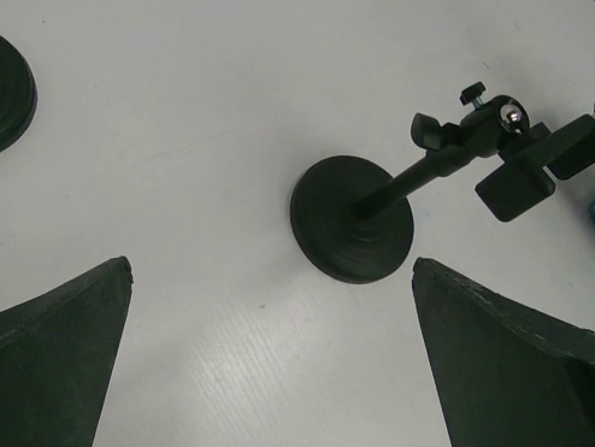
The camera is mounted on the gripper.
### I want the one farther from the camera, pixel x=305, y=47 or pixel x=293, y=342.
Pixel x=305, y=47.

### Looking from the camera, how much further away is pixel x=563, y=46 than pixel x=476, y=216?
6.1 inches.

### Which of pixel x=208, y=158 or pixel x=526, y=262 is the shorter distance from the camera?
Pixel x=208, y=158.

### Quick one: depth of pixel x=11, y=216?
12.3 inches.

### need distance pixel x=11, y=216 to pixel x=476, y=216
15.8 inches.

